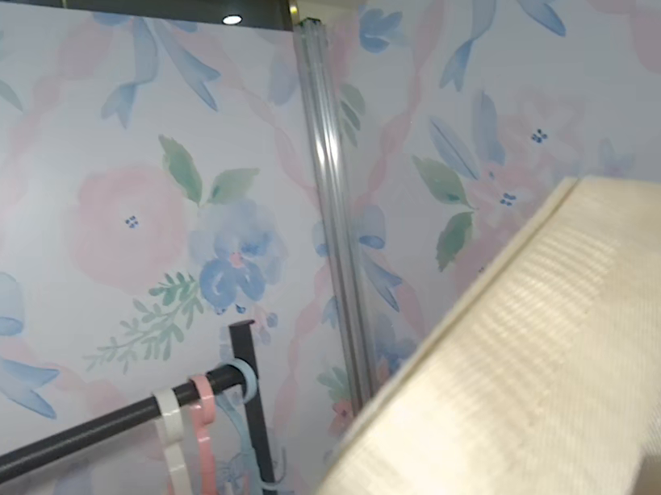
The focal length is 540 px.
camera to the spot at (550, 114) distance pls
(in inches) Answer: 24.5 in
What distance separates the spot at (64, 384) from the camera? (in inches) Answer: 22.0 in
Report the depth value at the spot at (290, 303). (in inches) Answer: 30.7 in
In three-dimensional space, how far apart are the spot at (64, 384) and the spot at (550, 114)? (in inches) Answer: 23.4 in
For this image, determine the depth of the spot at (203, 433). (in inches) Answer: 16.2 in
